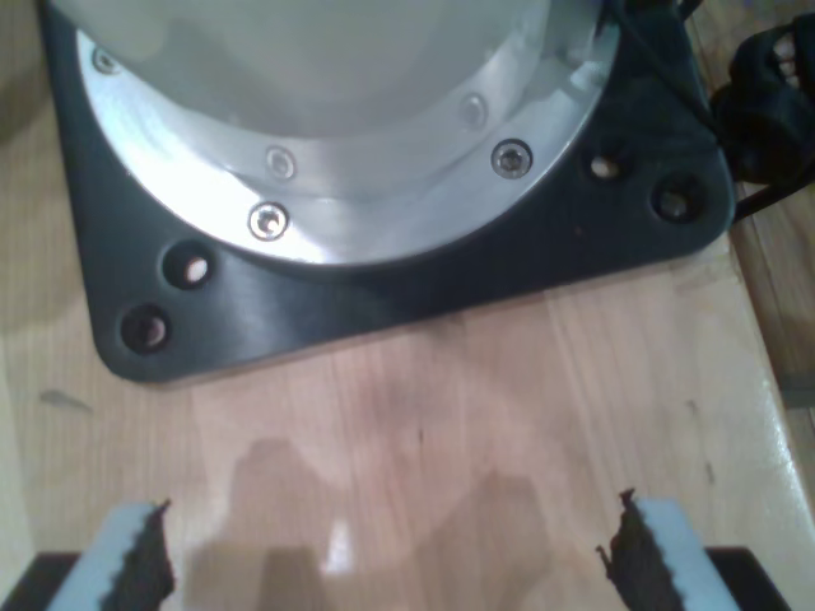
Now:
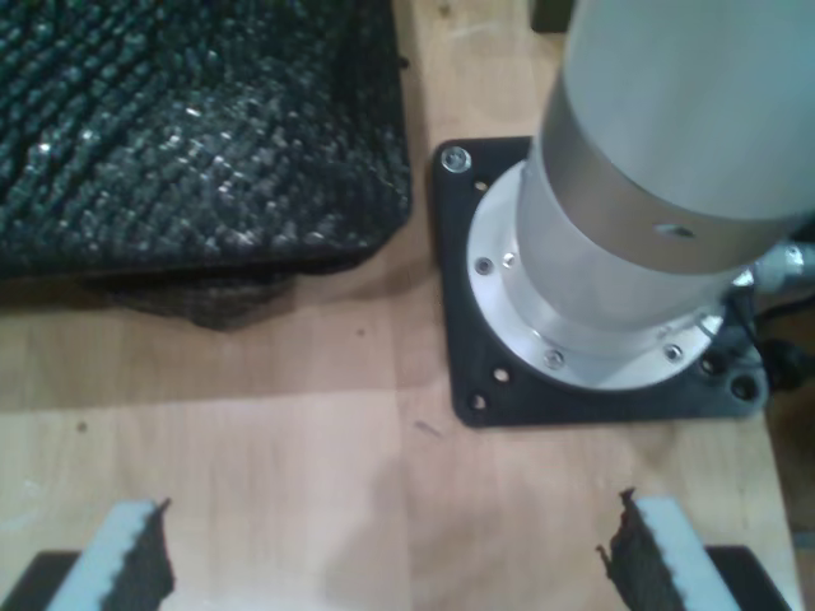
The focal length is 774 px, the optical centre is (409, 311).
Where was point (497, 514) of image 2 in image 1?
[213, 541]
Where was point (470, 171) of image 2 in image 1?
out of view
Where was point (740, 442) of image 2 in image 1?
[684, 307]
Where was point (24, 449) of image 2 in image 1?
out of view
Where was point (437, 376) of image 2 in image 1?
[73, 295]
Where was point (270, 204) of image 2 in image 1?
out of view
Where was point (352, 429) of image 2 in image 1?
out of view
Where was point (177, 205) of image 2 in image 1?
out of view
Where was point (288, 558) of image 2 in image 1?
out of view
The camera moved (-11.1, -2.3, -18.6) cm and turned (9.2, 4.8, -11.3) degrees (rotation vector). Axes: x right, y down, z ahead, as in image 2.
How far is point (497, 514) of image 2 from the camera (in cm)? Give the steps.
Match in image 1: (213, 541)
Lens distortion: small
Without the rotation = (213, 541) rotated by (-9.2, -4.8, 11.3) degrees = (70, 638)
Disparity in x = 70 - 497 = -427 px
Pixels from centre = 70 - 409 = -339 px
Depth = (focal length * move right - pixels from centre * move ahead) / disparity = (774 * (-11.1) - (-339) * (-18.6)) / (-427) = (-8591.4 - 6305.4) / (-427) = -14896.8 / (-427) = 34.9 cm
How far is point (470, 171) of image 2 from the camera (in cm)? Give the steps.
Match in image 1: out of view, so can't triangulate
Depth ~ 39.1 cm
